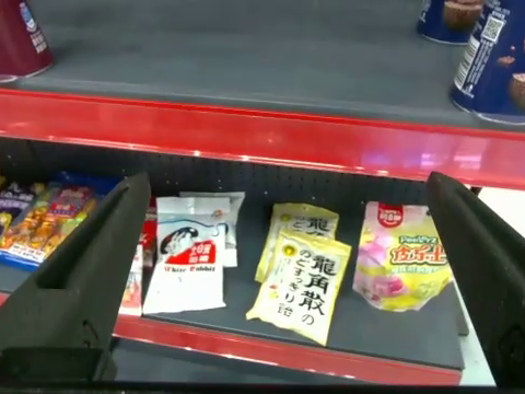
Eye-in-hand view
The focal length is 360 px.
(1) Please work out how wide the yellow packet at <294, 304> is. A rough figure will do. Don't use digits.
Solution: Twelve centimetres
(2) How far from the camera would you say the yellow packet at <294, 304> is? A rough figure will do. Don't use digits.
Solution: Fifty-nine centimetres
